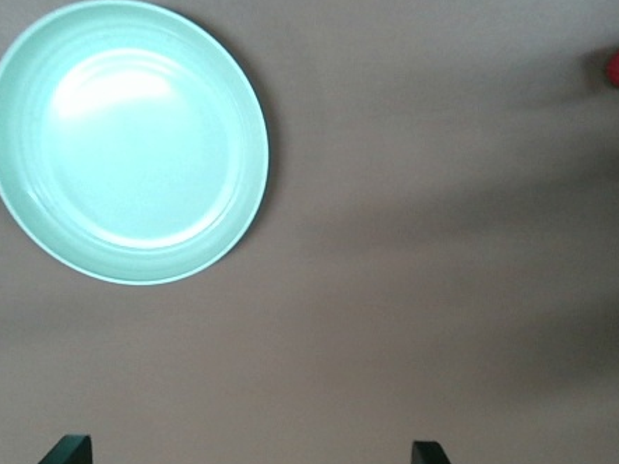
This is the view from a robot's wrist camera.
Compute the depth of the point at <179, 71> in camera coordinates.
38.3 cm.

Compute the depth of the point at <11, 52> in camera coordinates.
35.5 cm.

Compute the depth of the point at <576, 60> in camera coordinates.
39.6 cm.

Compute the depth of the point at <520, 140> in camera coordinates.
41.1 cm.

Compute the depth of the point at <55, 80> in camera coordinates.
38.1 cm.

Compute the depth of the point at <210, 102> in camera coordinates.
39.0 cm.

